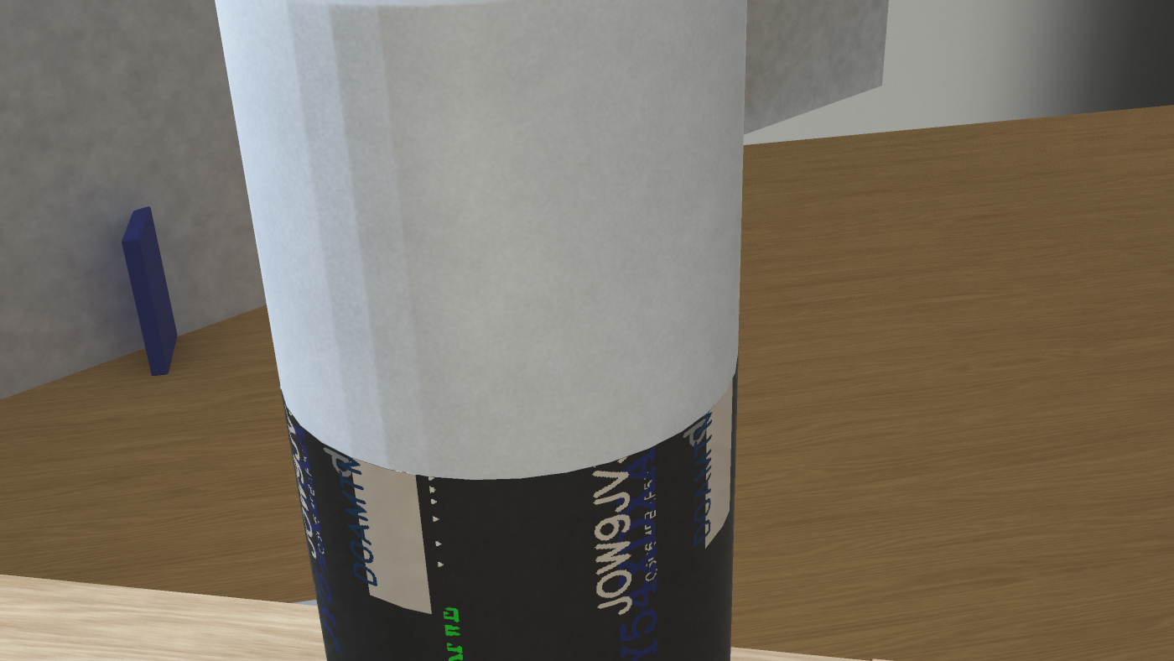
**How far from the camera would you say point (394, 80) is? Reply in plain English.**
17.6 centimetres from the camera.

**How far off is point (1076, 313) from whoever took this picture? Reply in plain English.**
Depth: 361.5 centimetres.

**How far away from the viewer does point (741, 366) sit? Reply in plain English.**
340.5 centimetres, roughly.

